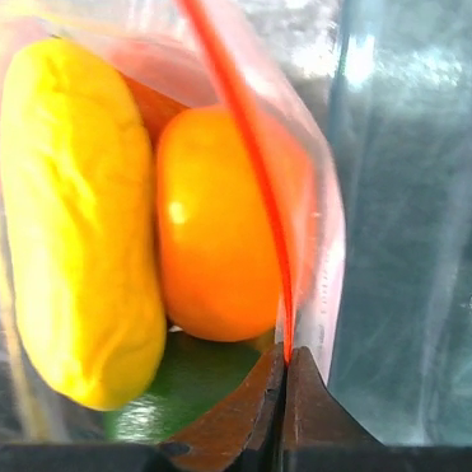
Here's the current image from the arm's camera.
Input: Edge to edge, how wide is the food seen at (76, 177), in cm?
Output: 4.3 cm
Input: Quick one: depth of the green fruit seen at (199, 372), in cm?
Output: Looks like 16.7 cm.
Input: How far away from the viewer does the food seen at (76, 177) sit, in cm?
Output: Estimated at 14.3 cm.
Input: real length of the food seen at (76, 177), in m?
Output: 0.117 m.
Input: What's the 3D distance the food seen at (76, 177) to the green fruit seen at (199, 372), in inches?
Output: It's about 2.8 in.
